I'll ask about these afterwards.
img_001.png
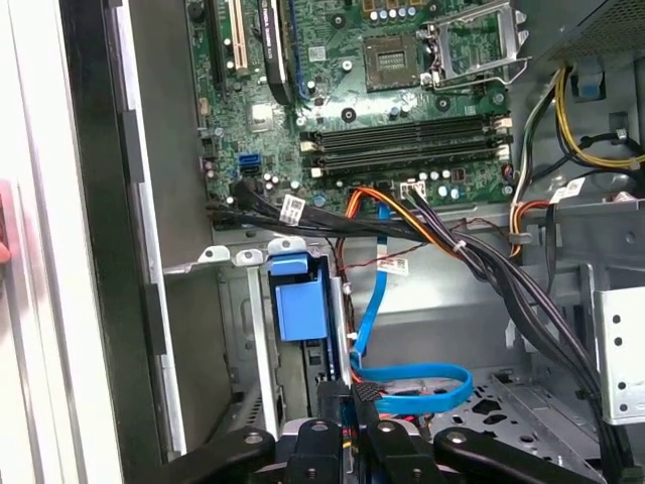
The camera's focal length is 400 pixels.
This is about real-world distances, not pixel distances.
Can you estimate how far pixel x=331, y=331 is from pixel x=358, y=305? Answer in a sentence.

A string stretched from pixel x=358, y=305 to pixel x=331, y=331 would measure 15.4 centimeters.

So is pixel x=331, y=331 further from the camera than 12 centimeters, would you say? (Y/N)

Y.

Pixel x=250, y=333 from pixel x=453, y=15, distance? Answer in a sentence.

Taking depth into account, pixel x=250, y=333 and pixel x=453, y=15 are 30.0 centimeters apart.

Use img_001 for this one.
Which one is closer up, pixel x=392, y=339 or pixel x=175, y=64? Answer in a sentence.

In the comparison between pixel x=392, y=339 and pixel x=175, y=64, the closer to the camera is pixel x=175, y=64.

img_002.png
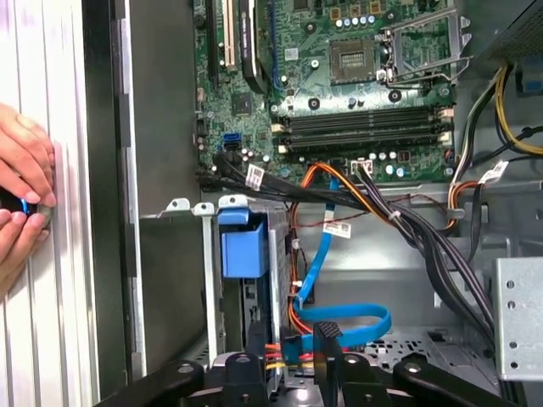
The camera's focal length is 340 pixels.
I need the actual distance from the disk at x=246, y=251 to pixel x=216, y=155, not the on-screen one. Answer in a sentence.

The segment joining the disk at x=246, y=251 and pixel x=216, y=155 has a length of 13.2 centimeters.

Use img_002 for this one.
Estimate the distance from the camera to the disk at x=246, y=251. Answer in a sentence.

Seen from the camera, the disk at x=246, y=251 lies at a depth of 19.6 centimeters.

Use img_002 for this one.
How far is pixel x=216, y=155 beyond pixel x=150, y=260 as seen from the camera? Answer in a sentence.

The distance from the camera to pixel x=216, y=155 exceeds that to pixel x=150, y=260 by 5.2 centimeters.

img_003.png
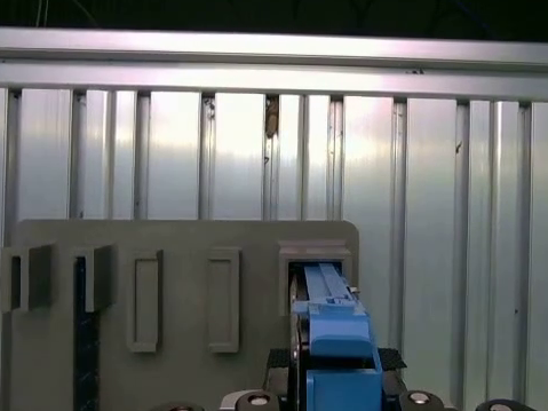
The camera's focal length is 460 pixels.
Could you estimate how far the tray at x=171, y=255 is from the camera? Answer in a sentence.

The range from the camera to the tray at x=171, y=255 is 27.5 centimeters.

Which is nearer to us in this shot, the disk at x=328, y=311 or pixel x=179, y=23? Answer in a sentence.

Of the disk at x=328, y=311 and pixel x=179, y=23, the one in front from the camera's view is the disk at x=328, y=311.

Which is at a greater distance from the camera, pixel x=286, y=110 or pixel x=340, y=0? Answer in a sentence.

Checking pixel x=286, y=110 against pixel x=340, y=0, the farther from the camera turns out to be pixel x=340, y=0.

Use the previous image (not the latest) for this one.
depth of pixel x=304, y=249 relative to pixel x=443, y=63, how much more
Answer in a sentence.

The difference in camera distance, pixel x=304, y=249 minus pixel x=443, y=63, is 5.7 centimeters.

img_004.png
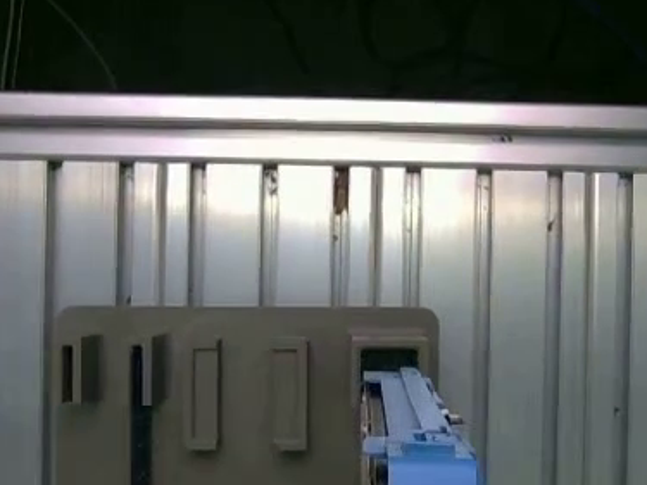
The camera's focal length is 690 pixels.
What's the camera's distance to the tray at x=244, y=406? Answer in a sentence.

The tray at x=244, y=406 appears at a camera distance of 37.0 centimeters.

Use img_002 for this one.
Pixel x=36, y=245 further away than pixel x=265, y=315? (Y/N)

Y.

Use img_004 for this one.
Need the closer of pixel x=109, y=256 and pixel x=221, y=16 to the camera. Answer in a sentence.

In the depth comparison of pixel x=109, y=256 and pixel x=221, y=16, the closer one is pixel x=109, y=256.

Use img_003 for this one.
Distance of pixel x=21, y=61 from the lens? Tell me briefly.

The range from the camera to pixel x=21, y=61 is 28.9 centimeters.

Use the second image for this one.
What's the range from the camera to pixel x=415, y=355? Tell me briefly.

From the lens, pixel x=415, y=355 is about 28.8 centimeters away.

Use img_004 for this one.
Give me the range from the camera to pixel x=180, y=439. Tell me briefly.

The camera is separated from pixel x=180, y=439 by 37.2 centimeters.

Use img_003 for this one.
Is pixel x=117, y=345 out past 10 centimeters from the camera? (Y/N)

Y.

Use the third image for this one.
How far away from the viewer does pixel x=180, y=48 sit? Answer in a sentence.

From the look of it, pixel x=180, y=48 is 28.2 centimeters from the camera.

